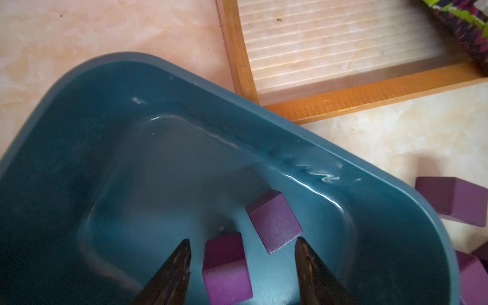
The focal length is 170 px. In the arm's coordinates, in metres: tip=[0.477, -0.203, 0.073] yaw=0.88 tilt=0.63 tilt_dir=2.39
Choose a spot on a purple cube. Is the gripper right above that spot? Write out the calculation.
Purple cube: at (277, 226)
Spot straight below the gripper: (238, 221)
Offset right in the picture ≈ 0.027 m
Offset up in the picture ≈ 0.004 m
Picture right, in the arm's axes = (cos(yaw), sin(yaw)) = (cos(0.88), sin(0.88)) = (0.637, 0.771)
Picture up, in the arm's axes = (-sin(yaw), cos(yaw)) = (-0.771, 0.637)
Move = offset right * picture right + offset up * picture up = 0.027 * (0.637, 0.771) + 0.004 * (-0.771, 0.637) = (0.014, 0.023) m
New position = tip + move = (0.477, -0.203) + (0.014, 0.023) = (0.491, -0.180) m
Distance to move = sqrt(0.014^2 + 0.023^2) = 0.027 m
Lined up (within 0.02 m)? 0.027 >= 0.02, so no
